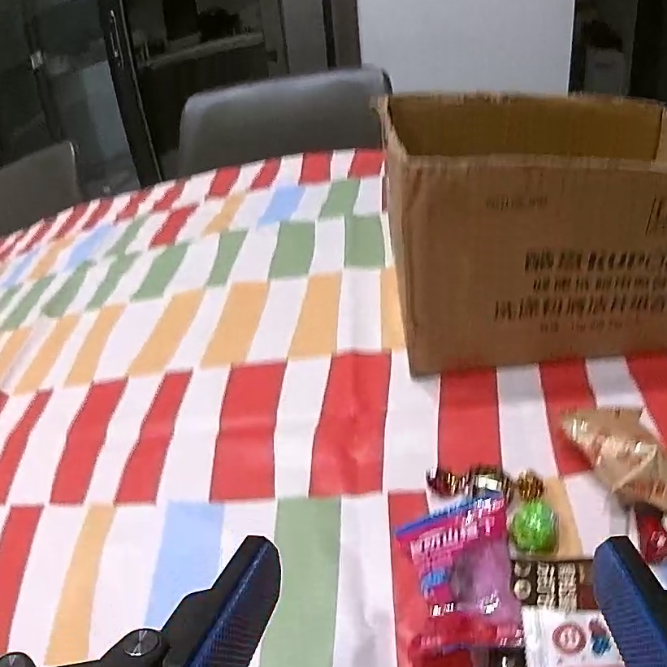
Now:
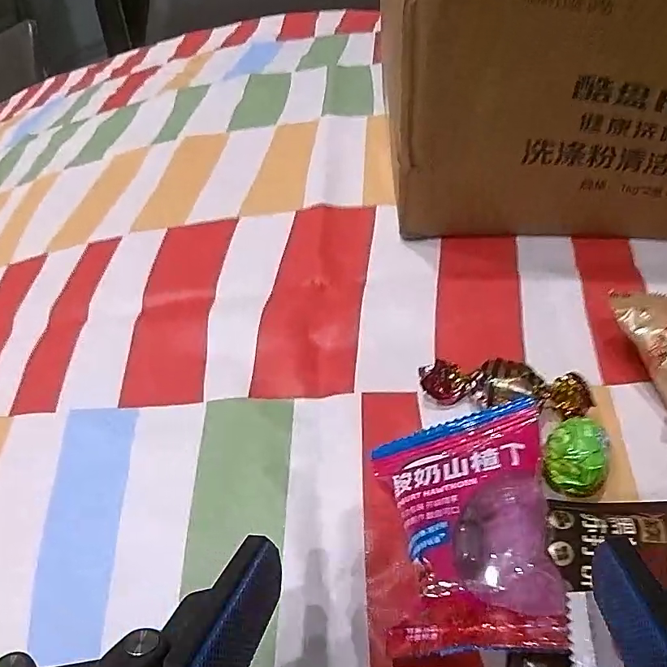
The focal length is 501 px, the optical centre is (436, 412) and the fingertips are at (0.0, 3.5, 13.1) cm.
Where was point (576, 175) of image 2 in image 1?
[535, 322]
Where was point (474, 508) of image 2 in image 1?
[463, 562]
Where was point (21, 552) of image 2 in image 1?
[130, 610]
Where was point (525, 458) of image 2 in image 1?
[495, 529]
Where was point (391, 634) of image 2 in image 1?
[410, 645]
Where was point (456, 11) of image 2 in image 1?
[437, 220]
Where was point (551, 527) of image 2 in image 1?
[516, 572]
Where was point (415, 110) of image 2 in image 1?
[415, 286]
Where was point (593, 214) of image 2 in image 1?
[552, 348]
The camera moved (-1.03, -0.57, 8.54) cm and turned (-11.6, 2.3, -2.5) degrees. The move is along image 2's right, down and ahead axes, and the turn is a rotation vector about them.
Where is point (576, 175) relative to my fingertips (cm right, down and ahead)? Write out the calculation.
Same point in image 1: (535, 322)
Lens distortion: too large to triangulate
Estimated depth ≈ 20.2 cm
Right of the camera ≈ 6.3 cm
Down from the camera ≈ -10.7 cm
Offset = (right, down, depth) - fingertips = (6.3, -10.7, 20.2) - (0.0, 3.5, 13.1) = (6.3, -14.2, 7.1) cm
Between the fingers? no
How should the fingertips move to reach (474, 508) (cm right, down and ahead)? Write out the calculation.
Same point in image 1: (463, 562)
Lens distortion: too large to triangulate
Estimated depth ≈ 14.2 cm
Right of the camera = (x - centre x) × depth / focal length = (474 - 436) × 14.2 / 501 = 1.1 cm
Down from the camera = (y - centre y) × depth / focal length = (508 - 412) × 14.2 / 501 = 2.7 cm
Offset = (right, down, depth) - fingertips = (1.1, 2.7, 14.2) - (0.0, 3.5, 13.1) = (1.1, -0.8, 1.1) cm
Between the fingers? maybe
